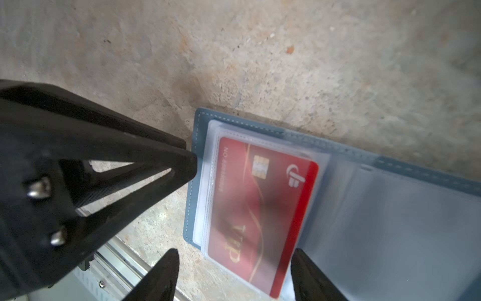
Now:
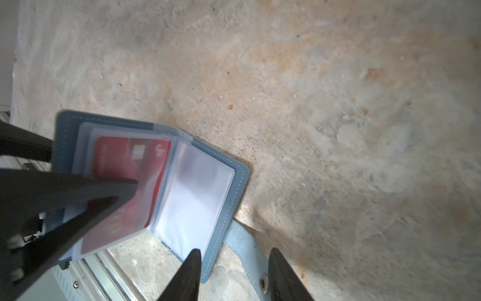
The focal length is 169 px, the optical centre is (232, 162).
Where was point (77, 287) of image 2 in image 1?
[103, 286]
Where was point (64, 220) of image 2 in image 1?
moved
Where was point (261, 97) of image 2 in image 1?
[347, 25]
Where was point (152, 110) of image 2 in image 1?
[162, 73]
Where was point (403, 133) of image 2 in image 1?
out of view
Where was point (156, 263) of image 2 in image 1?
[193, 260]
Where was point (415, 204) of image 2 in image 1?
out of view
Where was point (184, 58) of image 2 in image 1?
out of view
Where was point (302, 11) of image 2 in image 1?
out of view
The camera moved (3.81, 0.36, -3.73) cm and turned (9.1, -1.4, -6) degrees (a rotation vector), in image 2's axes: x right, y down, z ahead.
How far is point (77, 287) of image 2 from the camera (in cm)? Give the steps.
Match in image 1: (103, 286)
Lens distortion: small, but non-square pixels can throw off triangulation
Depth ≈ 24.0 cm
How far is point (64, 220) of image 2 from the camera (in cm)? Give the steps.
Match in image 1: it moved, so can't triangulate
Depth ≈ 9.8 cm
